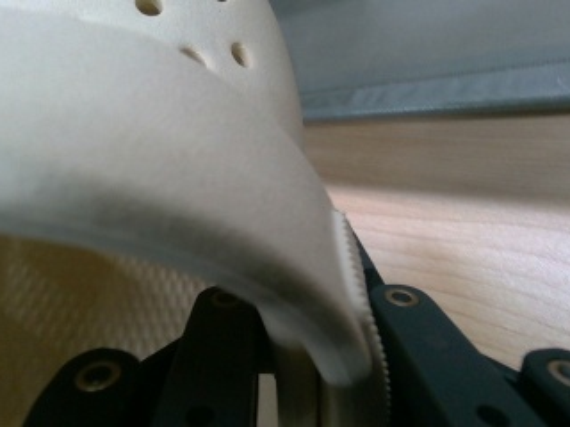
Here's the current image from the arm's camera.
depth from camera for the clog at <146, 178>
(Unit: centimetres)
4.6
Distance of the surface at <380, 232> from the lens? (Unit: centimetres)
24.2
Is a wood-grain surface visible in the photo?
Yes, a light wood-grain surface is visible on the right.
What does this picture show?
A close-up of a cream clog between dark gripper fingers, with a light wood-grain surface and a grey item behind it.
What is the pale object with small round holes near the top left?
A cream clog
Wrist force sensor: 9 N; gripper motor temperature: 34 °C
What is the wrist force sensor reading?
9 N
